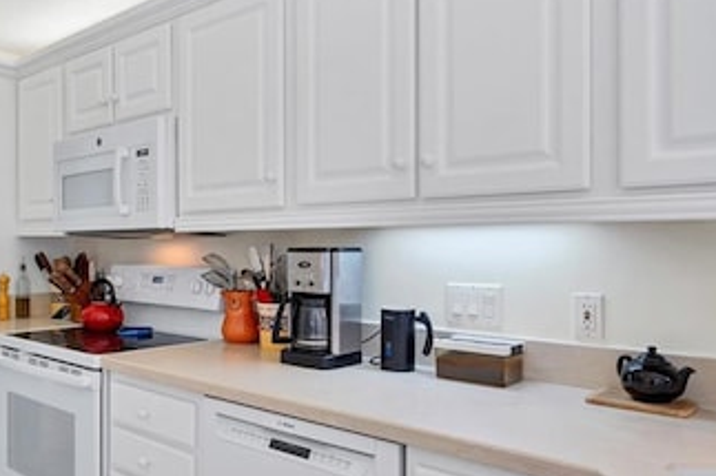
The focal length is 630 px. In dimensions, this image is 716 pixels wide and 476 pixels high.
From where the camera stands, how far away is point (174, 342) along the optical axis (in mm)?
2463

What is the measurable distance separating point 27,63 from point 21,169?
518 mm

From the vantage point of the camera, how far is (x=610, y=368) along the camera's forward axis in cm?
175

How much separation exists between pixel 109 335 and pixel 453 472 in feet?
5.58

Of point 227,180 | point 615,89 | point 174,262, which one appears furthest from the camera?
point 174,262

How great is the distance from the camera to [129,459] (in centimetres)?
184

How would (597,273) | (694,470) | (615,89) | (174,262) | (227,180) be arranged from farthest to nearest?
(174,262)
(227,180)
(597,273)
(615,89)
(694,470)

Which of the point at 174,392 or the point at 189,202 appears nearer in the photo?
the point at 174,392

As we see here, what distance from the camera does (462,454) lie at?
127 centimetres

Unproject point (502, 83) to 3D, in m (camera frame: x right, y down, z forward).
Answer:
(0.32, -0.36, 1.60)

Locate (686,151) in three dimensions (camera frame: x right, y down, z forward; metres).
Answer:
(0.62, -0.16, 1.41)

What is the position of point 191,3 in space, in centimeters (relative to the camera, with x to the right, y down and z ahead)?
(-59, -83, 219)

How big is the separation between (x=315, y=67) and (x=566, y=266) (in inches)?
34.8

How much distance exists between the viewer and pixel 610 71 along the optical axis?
4.88 feet

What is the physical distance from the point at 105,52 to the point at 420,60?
144cm

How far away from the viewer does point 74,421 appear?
198 centimetres

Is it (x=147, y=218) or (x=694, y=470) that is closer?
(x=694, y=470)

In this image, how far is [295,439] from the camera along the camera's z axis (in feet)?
4.94

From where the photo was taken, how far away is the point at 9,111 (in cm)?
293

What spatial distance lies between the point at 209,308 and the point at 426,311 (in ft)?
3.13

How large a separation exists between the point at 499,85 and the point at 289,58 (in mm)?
671

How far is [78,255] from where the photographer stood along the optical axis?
3110 mm

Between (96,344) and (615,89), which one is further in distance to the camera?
(96,344)
